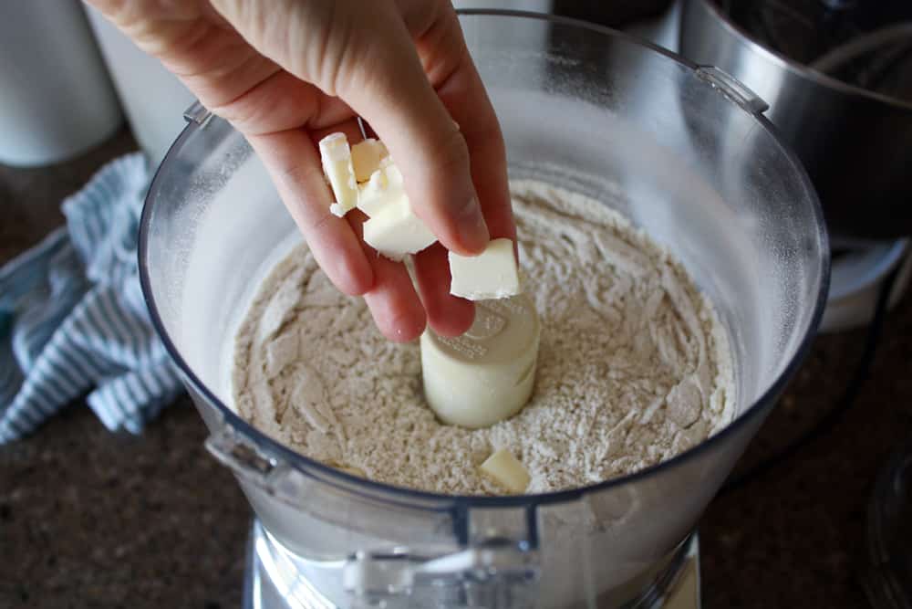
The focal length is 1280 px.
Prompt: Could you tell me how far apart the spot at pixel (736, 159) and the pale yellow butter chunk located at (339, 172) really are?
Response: 118 millimeters

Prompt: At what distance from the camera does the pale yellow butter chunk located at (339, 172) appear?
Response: 332 millimeters

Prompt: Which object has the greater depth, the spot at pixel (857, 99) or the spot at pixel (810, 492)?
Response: the spot at pixel (810, 492)

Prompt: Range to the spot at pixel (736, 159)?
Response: 369 millimeters

